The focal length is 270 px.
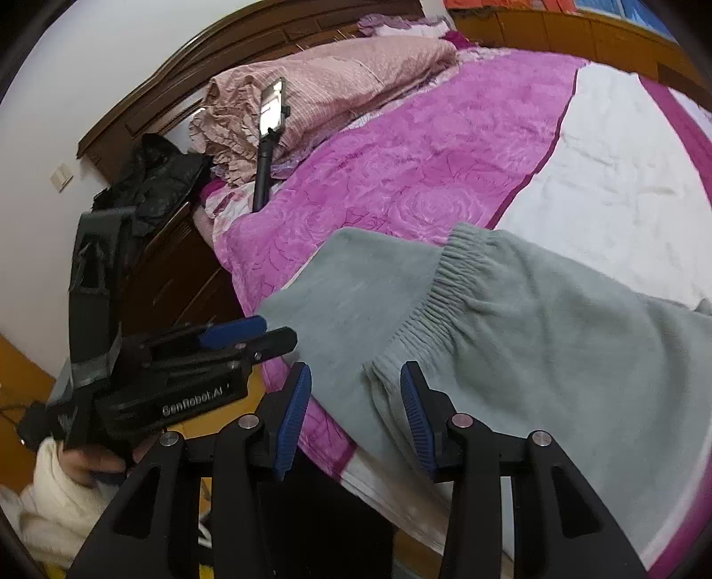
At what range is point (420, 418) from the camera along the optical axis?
8.2 cm

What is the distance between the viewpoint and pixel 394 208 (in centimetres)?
28.6

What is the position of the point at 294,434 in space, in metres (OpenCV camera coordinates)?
(-0.020, 0.045, 0.082)

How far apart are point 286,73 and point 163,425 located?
0.685 m

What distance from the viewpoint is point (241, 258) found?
350mm

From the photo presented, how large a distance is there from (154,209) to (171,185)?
8.7 cm

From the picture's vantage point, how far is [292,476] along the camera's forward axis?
0.180m

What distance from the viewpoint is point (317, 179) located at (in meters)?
0.394

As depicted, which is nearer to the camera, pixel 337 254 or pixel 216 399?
pixel 216 399

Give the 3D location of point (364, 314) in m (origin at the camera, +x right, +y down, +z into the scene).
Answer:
(0.007, 0.012, 0.216)

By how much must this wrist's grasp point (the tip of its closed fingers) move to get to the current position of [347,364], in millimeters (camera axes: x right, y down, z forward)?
(-7, 11, 68)

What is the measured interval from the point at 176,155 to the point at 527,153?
899mm

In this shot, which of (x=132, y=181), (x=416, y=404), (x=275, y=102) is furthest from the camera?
(x=132, y=181)

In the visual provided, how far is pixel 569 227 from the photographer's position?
18.7 cm

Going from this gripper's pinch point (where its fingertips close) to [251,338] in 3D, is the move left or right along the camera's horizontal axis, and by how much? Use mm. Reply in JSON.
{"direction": "left", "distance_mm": 69}

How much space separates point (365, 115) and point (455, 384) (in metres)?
0.633

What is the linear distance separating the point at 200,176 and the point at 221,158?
0.275ft

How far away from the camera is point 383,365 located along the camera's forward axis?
16.3 cm

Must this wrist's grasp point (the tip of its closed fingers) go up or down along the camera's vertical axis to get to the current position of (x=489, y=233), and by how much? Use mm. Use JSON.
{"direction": "up", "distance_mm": 77}

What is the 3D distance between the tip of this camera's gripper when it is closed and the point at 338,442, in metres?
0.085

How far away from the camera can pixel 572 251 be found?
17.4cm

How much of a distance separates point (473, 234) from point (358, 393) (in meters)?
0.128

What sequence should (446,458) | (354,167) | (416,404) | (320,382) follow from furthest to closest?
(354,167), (320,382), (416,404), (446,458)

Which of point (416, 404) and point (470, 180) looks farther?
point (470, 180)

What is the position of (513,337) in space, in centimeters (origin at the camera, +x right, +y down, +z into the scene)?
(8.4, 2.0, 12.8)

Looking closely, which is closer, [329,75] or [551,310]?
[551,310]

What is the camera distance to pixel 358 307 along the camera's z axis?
222mm
